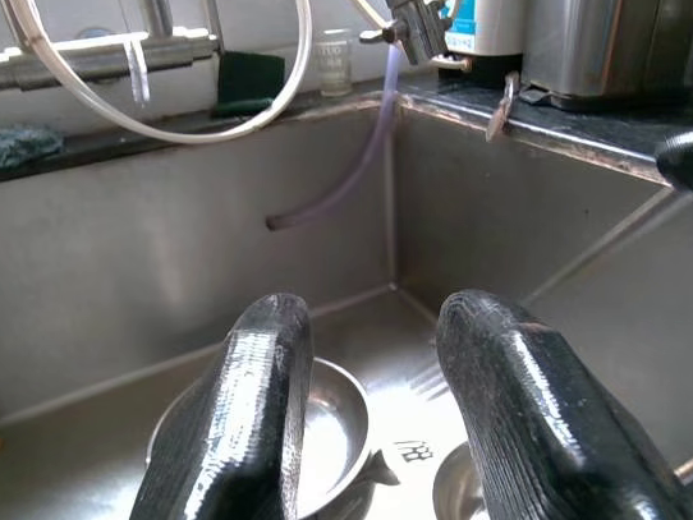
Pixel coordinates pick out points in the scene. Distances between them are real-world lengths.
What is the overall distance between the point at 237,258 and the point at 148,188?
11.1cm

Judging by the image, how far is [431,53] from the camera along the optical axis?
14.78 inches

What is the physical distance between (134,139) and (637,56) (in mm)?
400

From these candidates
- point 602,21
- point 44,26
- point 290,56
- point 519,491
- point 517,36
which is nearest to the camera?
point 519,491

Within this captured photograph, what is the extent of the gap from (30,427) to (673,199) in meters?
0.54

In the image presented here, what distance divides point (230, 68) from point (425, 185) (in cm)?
21.9

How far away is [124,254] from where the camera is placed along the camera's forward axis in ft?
1.52

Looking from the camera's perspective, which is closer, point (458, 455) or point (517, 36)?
point (458, 455)

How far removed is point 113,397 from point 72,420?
0.04 meters

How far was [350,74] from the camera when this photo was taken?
533mm

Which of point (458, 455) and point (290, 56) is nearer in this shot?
point (458, 455)

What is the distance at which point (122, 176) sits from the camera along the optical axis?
436 mm

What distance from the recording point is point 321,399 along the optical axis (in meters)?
0.47

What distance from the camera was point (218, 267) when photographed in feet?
1.68

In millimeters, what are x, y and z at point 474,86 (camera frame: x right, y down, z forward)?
(125, -169, 504)

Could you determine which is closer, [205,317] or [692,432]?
[692,432]

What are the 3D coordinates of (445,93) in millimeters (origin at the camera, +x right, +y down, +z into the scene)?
(94, -157, 491)

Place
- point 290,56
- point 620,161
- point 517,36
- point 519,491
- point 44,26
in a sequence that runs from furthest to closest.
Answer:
1. point 290,56
2. point 517,36
3. point 44,26
4. point 620,161
5. point 519,491

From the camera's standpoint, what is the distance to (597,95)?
391 mm

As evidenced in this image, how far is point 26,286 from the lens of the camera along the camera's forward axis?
0.43m

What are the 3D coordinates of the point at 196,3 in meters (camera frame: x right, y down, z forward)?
(-0.127, -0.216, 0.435)

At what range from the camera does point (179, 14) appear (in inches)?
16.94
